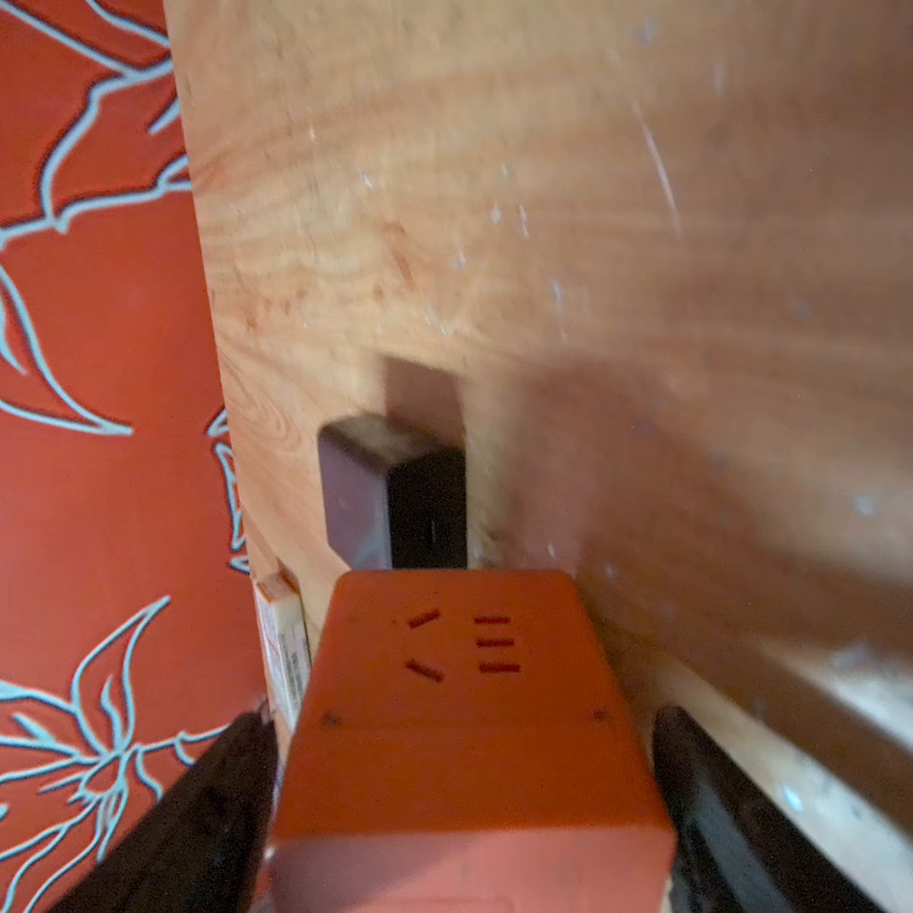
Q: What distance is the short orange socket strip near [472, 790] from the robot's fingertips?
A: Approximately 2.4cm.
